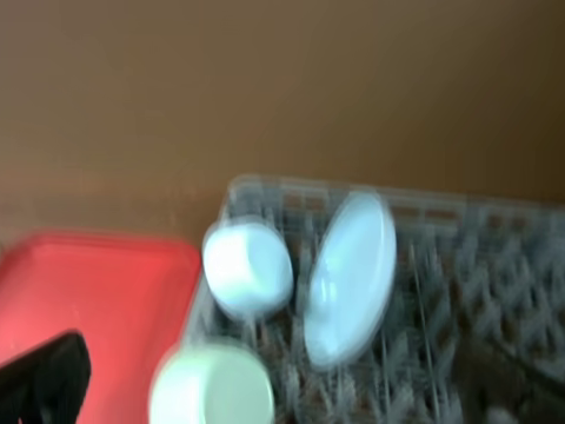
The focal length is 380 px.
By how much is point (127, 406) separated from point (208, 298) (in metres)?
0.149

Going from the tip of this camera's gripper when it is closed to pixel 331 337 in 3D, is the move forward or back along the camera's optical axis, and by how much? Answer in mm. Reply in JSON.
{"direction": "forward", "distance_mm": 308}

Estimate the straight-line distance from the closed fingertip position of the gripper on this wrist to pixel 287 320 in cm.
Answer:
39.9

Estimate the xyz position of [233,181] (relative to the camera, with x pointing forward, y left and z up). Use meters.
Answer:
(0.697, 0.090, 0.055)

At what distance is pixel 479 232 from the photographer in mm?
533

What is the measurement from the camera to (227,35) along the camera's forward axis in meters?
0.526

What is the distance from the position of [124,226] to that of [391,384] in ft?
1.493

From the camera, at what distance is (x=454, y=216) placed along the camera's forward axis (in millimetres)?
538

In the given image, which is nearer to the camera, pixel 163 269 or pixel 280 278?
pixel 280 278

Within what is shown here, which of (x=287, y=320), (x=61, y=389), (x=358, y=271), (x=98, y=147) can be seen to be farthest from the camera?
(x=98, y=147)

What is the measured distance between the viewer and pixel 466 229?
1.750 feet

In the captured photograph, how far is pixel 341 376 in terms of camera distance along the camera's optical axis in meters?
0.430

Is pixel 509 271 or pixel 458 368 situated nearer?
pixel 458 368

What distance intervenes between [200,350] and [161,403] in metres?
0.053

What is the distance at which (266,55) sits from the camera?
544mm

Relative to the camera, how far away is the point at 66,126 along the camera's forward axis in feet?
2.074

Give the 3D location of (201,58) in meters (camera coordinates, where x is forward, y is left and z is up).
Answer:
(0.549, 0.118, 0.223)

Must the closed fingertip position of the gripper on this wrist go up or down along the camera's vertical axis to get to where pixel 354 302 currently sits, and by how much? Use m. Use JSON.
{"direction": "down", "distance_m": 0.056}

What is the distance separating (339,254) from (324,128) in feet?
0.789

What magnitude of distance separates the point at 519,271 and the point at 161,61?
0.579 m

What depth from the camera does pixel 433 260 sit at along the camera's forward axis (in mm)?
535

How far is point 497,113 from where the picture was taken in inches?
23.30

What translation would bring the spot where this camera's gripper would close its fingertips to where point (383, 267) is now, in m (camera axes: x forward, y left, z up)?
(0.233, -0.088, -0.013)

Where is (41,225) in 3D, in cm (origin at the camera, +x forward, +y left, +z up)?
(61.2, 39.6, -2.2)

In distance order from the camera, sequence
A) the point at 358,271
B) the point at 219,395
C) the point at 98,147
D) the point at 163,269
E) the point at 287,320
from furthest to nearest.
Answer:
the point at 98,147 → the point at 163,269 → the point at 287,320 → the point at 358,271 → the point at 219,395

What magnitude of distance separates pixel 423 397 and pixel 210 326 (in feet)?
0.797

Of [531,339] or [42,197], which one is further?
[42,197]
